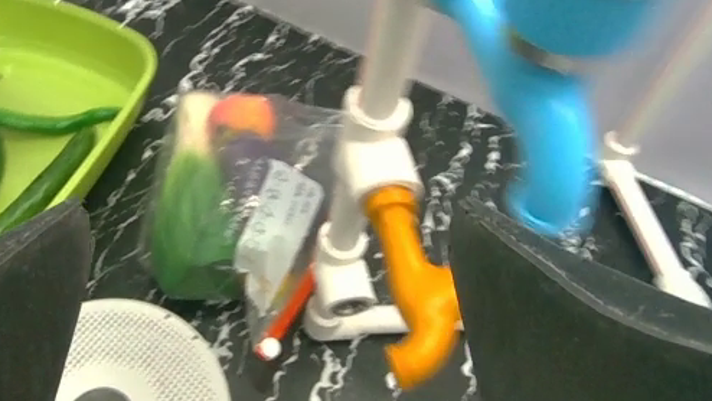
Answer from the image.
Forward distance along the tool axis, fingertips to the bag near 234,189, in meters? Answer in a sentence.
The remaining forward travel before the fingers are even with the bag near 234,189 is 0.235 m.
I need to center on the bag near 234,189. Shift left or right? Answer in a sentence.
Relative to the end effector, the bag near 234,189 falls on the left.
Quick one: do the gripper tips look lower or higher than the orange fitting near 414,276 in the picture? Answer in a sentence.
In the picture, the gripper tips appear higher than the orange fitting near 414,276.
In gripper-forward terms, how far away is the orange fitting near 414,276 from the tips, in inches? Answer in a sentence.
Counting only the direction the gripper points, the orange fitting near 414,276 is ahead of the jaw tips by 2.2 in.
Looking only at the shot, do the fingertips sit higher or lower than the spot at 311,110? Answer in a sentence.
In the shot, the fingertips appear lower than the spot at 311,110.
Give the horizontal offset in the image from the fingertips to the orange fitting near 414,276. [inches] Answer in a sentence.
I need to move sideways to line up with the orange fitting near 414,276, and the move is 3.0 in to the right.
